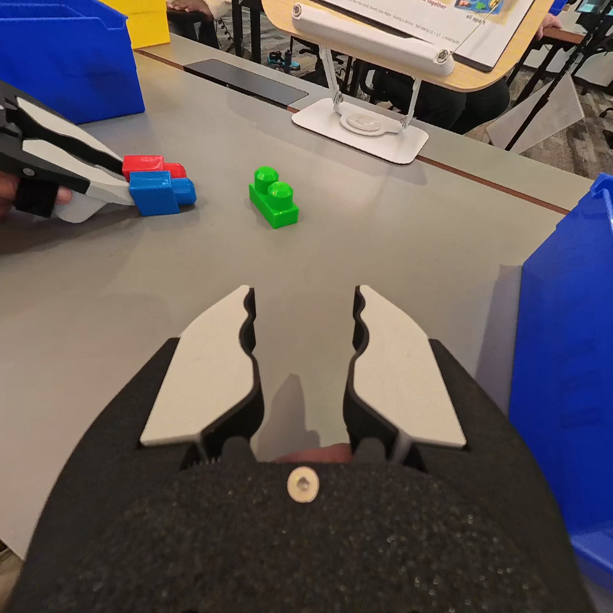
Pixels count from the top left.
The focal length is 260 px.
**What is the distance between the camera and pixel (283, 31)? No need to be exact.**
14 inches

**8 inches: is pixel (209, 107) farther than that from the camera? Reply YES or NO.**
YES

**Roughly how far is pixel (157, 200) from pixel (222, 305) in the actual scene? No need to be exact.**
9 inches

